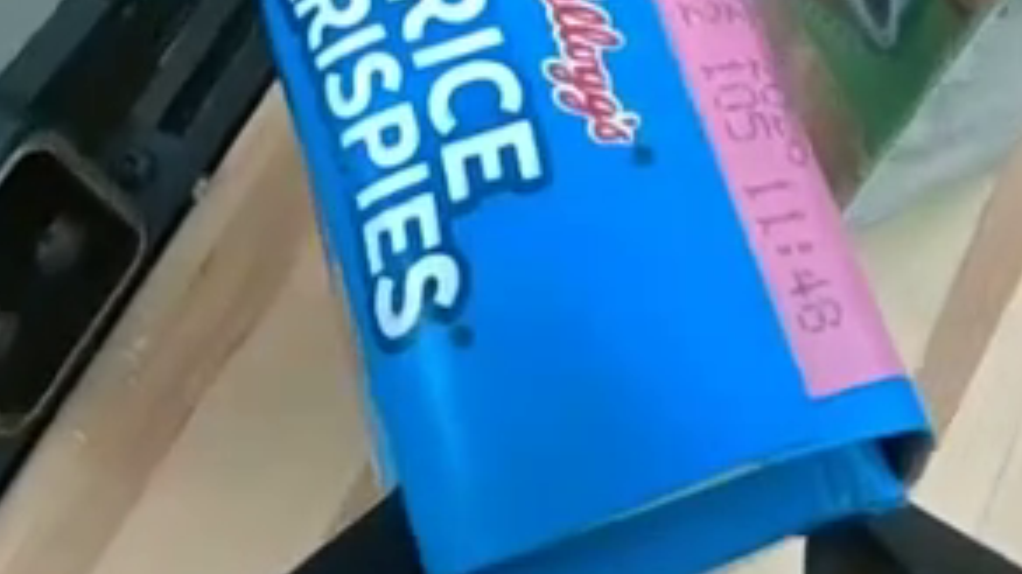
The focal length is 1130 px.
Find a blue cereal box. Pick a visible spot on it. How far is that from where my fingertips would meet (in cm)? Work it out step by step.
Where the fingertips would meet: pixel (621, 524), depth ≈ 10.9 cm
Blue cereal box: pixel (558, 152), depth ≈ 8.3 cm
Forward = object depth − fingertip depth = 8.3 − 10.9 = -2.6 cm
Right of the fingertips ≈ -0.7 cm
Down from the fingertips ≈ -3.2 cm
Total distance = √(forward² + right² + down²) = √((-2.6)² + (-0.7)² + (-3.2)²) = 4.2 cm
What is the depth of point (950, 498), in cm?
19.7
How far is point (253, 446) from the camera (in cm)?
20.5
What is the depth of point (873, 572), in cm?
8.7
